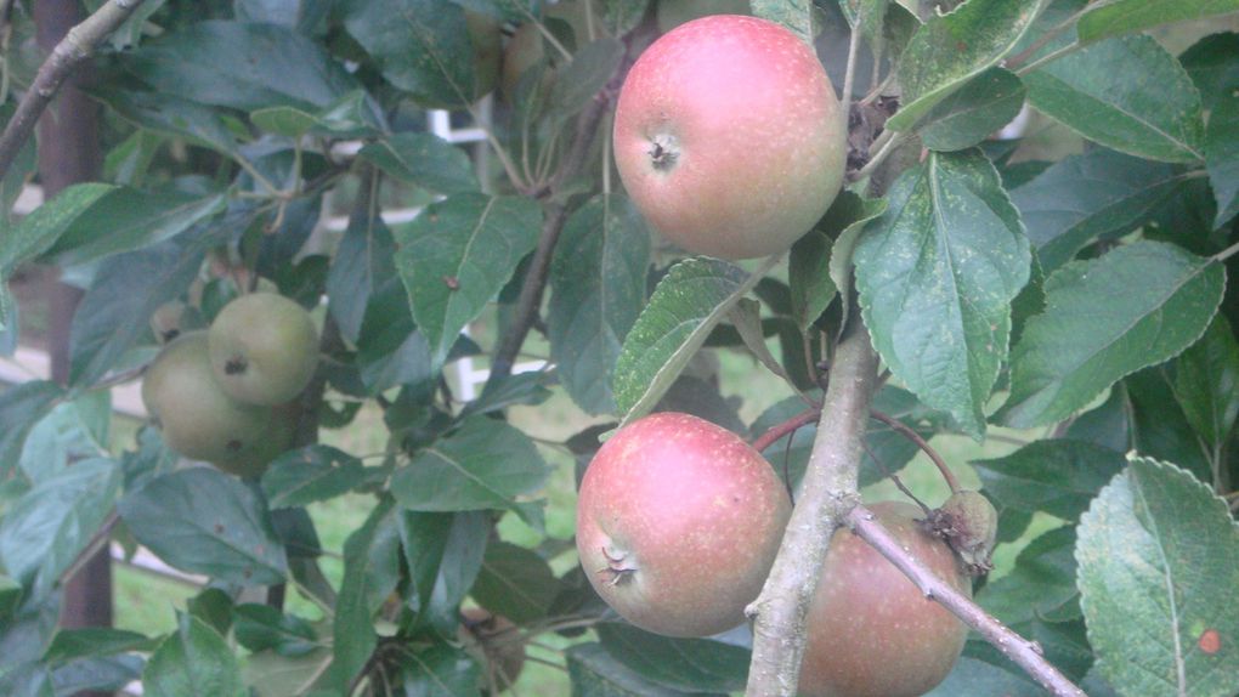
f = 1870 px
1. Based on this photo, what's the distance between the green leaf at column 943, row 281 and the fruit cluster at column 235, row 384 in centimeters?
~39.1 centimetres
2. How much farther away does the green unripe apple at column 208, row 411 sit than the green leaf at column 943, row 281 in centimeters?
~30.9 centimetres
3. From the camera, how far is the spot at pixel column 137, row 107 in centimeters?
~75.5 centimetres
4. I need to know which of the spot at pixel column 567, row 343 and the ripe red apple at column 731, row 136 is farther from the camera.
The spot at pixel column 567, row 343
